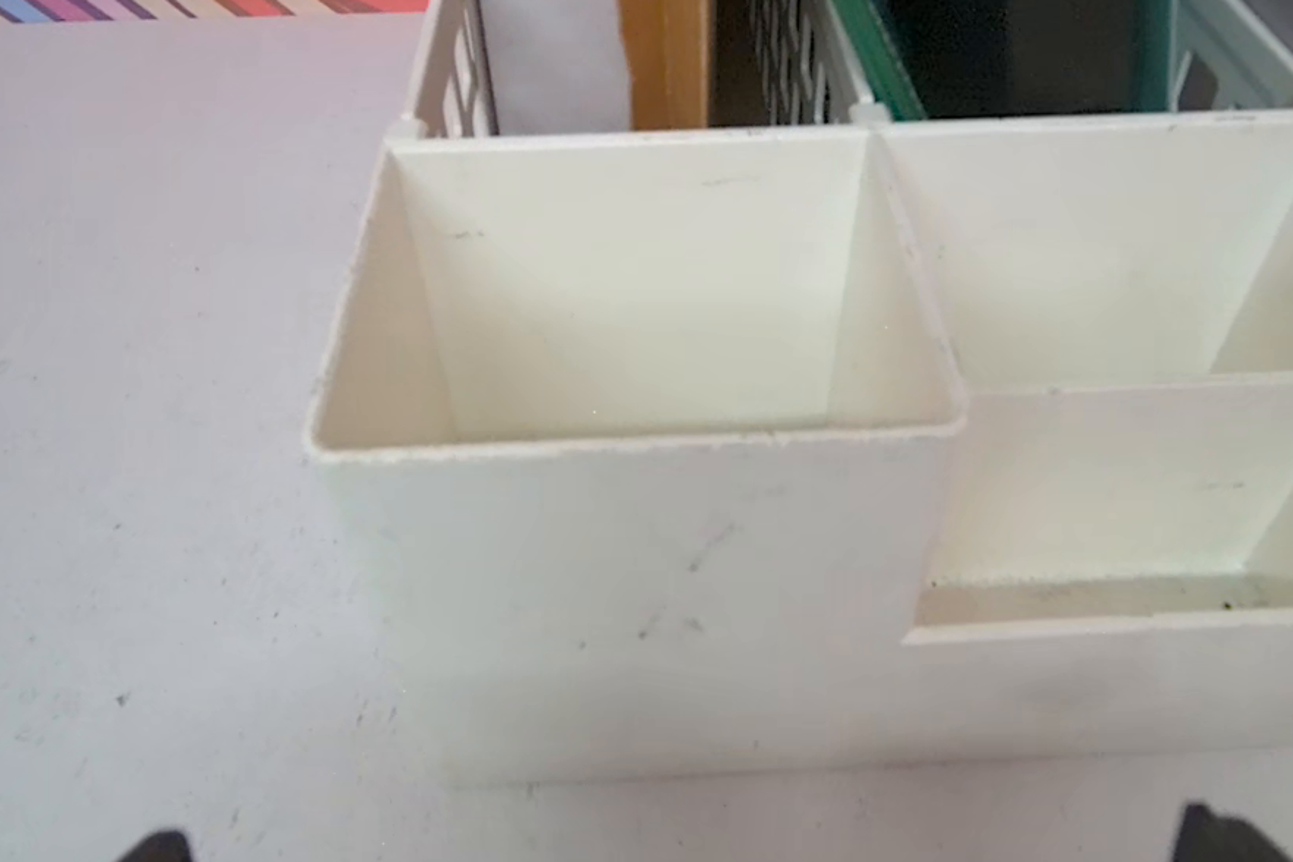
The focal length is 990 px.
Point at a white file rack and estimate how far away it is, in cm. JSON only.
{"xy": [864, 443], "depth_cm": 13.0}
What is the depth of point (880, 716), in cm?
17.6
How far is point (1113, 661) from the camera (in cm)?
16.8
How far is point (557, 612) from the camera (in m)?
0.150
